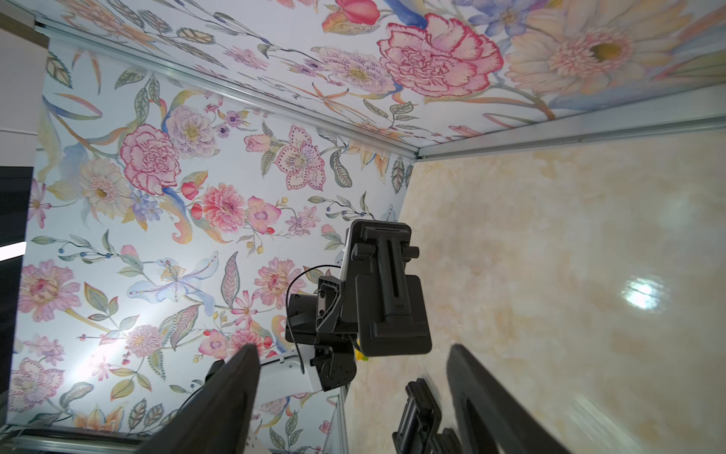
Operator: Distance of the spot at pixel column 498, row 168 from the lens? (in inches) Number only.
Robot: 13.9
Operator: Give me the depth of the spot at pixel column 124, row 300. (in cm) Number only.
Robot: 71.8
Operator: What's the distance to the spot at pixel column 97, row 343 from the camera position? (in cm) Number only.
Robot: 72.6
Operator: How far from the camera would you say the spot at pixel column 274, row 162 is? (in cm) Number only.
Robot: 72.0
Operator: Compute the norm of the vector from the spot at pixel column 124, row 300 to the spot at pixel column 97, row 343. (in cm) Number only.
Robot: 14.4
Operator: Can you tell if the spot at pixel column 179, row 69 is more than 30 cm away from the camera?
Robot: yes
